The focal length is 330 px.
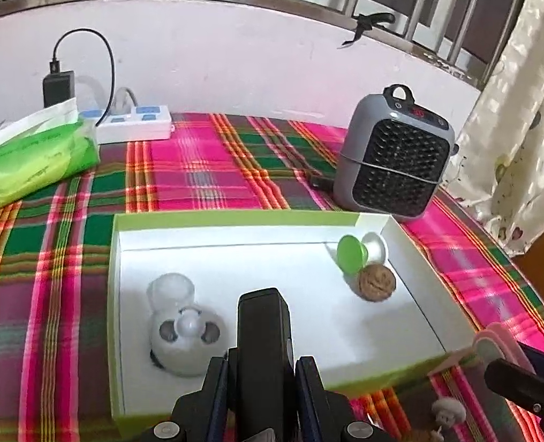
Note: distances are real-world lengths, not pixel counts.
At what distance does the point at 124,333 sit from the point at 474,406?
25.8 cm

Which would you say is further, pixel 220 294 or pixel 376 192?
pixel 376 192

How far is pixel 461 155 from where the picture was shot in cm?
73.6

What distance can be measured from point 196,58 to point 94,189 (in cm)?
31.4

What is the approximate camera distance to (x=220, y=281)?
0.761ft

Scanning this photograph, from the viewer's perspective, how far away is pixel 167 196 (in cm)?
29.9

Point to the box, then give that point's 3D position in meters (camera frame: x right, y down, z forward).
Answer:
(133, 417), at (-0.059, 0.080, 0.111)

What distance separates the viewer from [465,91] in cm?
65.1

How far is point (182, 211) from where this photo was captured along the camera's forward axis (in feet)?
0.758

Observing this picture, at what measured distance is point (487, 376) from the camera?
0.442 feet

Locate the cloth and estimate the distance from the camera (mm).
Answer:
[47, 294], 187 mm

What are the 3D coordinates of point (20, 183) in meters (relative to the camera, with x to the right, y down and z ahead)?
(-0.236, -0.048, 0.247)

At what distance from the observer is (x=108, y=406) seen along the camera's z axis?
14.0 cm

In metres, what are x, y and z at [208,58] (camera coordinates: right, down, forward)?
(-0.101, -0.275, 0.498)

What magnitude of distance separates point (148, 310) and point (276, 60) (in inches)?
19.06

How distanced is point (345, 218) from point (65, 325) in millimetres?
234

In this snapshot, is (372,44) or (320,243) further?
(372,44)

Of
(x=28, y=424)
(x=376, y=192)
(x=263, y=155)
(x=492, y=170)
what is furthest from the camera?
(x=492, y=170)

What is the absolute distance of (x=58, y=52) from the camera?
1.318ft
